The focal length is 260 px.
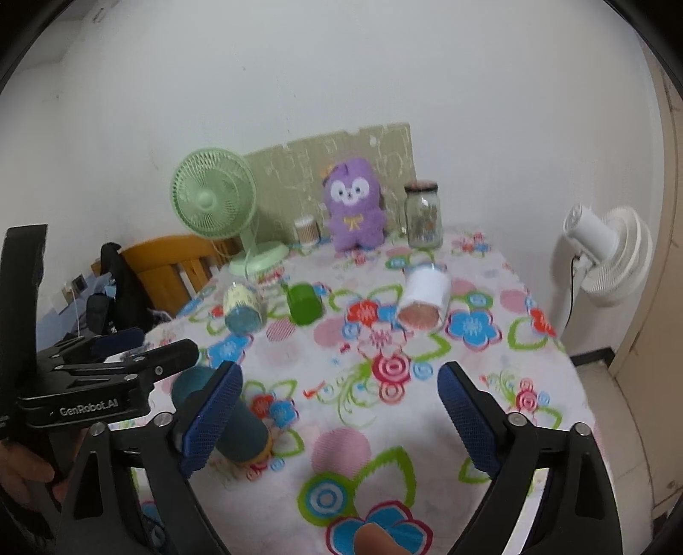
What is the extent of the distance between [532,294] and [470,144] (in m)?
0.521

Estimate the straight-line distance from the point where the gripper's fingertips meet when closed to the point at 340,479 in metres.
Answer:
0.150

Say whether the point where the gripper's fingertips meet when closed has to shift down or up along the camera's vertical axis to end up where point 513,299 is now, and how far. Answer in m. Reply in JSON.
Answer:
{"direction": "up", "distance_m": 0.025}

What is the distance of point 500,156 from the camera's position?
51.7 centimetres

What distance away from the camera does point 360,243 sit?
60.6cm

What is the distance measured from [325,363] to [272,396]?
3.15 inches

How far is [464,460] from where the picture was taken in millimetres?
183

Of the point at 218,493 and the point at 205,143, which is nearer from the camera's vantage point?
the point at 218,493

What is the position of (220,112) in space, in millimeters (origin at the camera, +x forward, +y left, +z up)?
(555, 333, 504)

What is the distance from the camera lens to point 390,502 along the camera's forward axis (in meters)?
0.168

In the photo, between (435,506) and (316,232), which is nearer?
(435,506)

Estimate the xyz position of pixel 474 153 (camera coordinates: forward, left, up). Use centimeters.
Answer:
(53.3, -34.1, 35.1)

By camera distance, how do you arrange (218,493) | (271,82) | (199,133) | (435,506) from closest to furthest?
(435,506)
(218,493)
(271,82)
(199,133)

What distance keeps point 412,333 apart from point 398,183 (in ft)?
1.418

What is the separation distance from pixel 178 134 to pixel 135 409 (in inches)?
33.34

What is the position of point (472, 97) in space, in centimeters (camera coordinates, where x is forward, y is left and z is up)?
(45.2, -32.7, 47.8)

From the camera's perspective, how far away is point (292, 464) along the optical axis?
21.7 centimetres

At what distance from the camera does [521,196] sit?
1.835 feet

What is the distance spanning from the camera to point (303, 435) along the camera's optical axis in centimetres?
24.5

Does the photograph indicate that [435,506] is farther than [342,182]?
No

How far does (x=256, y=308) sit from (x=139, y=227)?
0.805 meters

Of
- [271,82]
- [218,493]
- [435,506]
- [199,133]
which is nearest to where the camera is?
[435,506]

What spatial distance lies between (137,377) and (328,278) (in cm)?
44.3

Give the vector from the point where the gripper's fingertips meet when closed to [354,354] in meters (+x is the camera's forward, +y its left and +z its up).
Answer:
(0.205, -0.018, -0.044)

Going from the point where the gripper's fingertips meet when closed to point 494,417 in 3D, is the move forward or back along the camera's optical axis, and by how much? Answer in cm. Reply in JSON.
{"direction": "back", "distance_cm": 6.0}

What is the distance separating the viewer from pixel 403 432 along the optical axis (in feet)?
0.744

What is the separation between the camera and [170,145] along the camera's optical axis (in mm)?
613
